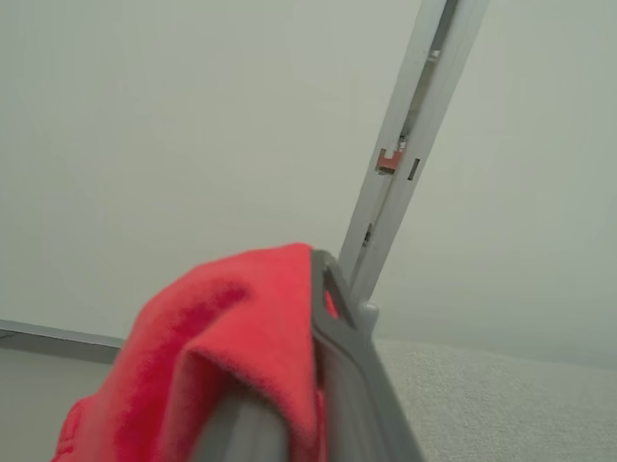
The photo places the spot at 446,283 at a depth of 750 mm.
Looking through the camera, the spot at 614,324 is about 824 mm away.
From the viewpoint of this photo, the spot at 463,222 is 704 mm away.
